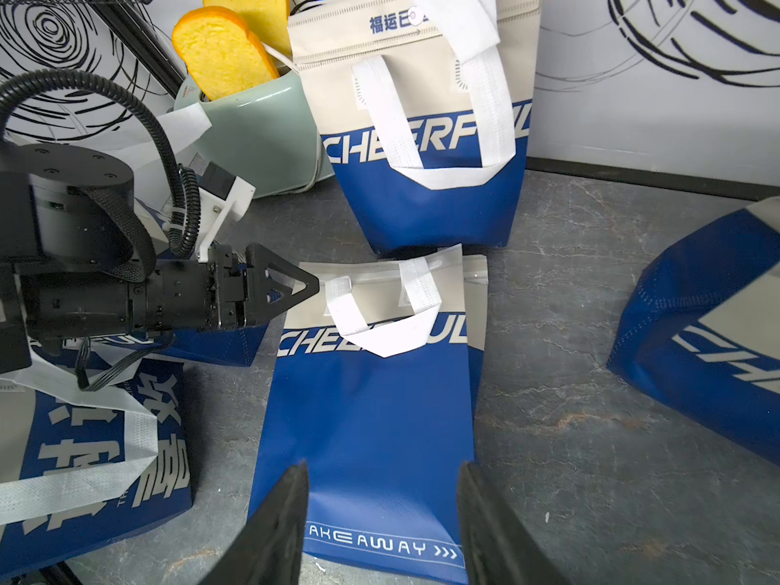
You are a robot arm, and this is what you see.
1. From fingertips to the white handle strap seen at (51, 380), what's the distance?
Measured at the fingertips, my distance to the white handle strap seen at (51, 380) is 0.360 meters.
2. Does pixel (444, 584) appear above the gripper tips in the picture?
No.
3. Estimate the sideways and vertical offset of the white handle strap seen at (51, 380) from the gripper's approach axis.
The in-plane displacement from the gripper axis to the white handle strap seen at (51, 380) amounts to 0.300 meters left and 0.112 meters down.
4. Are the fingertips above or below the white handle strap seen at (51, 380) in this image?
In the image, the fingertips are below the white handle strap seen at (51, 380).
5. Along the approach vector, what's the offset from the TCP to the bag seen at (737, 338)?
To be level with the bag seen at (737, 338), the gripper must still advance 0.090 meters.
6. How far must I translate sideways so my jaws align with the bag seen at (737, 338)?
The left-right offset of the bag seen at (737, 338) with respect to the end effector is 0.195 meters right.
